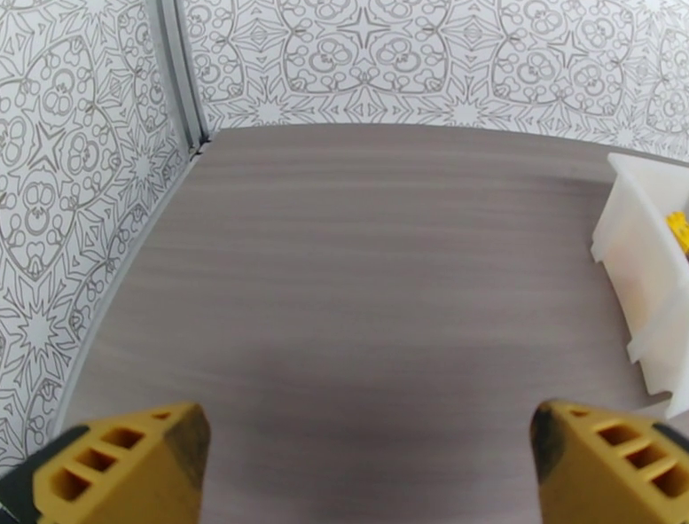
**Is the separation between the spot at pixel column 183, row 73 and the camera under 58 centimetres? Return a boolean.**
True

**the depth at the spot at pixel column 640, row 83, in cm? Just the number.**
31.5

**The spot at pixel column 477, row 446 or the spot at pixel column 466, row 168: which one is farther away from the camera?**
spot at pixel column 466, row 168

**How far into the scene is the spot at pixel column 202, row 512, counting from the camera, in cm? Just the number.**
14.9

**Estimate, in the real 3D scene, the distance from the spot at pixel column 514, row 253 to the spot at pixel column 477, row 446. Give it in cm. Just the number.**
15.0

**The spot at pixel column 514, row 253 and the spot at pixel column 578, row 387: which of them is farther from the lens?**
spot at pixel column 514, row 253

